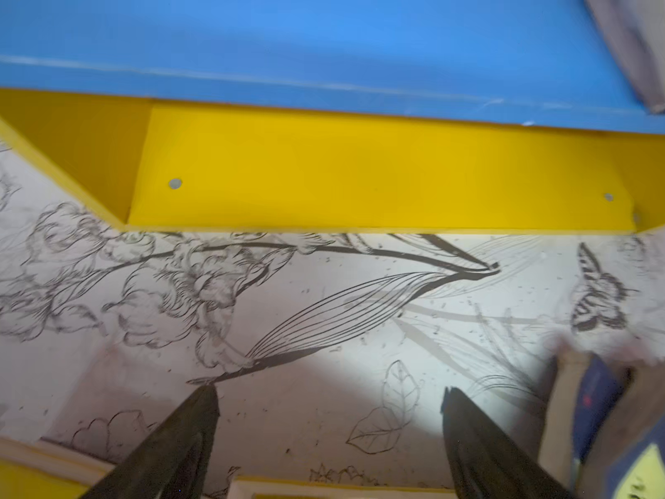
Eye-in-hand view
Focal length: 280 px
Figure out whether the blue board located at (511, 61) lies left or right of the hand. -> The answer is right.
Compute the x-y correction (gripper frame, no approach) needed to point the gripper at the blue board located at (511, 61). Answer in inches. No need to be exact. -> In the gripper frame, pointing the fingers straight at the blue board located at (511, 61) calls for a shift of 4 inches right and 4 inches up.
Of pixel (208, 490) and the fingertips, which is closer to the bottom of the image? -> Pixel (208, 490) is closer to the bottom edge than the fingertips.
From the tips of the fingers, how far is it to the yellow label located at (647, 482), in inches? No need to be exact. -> The yellow label located at (647, 482) is 9 inches away.
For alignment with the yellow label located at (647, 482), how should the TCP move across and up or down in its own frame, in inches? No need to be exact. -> To center the yellow label located at (647, 482) on the tool axis, the gripper moves 8 inches right and 5 inches down.
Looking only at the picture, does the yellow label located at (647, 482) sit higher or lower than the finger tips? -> In the picture, the yellow label located at (647, 482) appears lower than the finger tips.
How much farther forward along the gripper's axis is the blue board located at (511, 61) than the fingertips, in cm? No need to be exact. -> I'd say 10 centimetres.
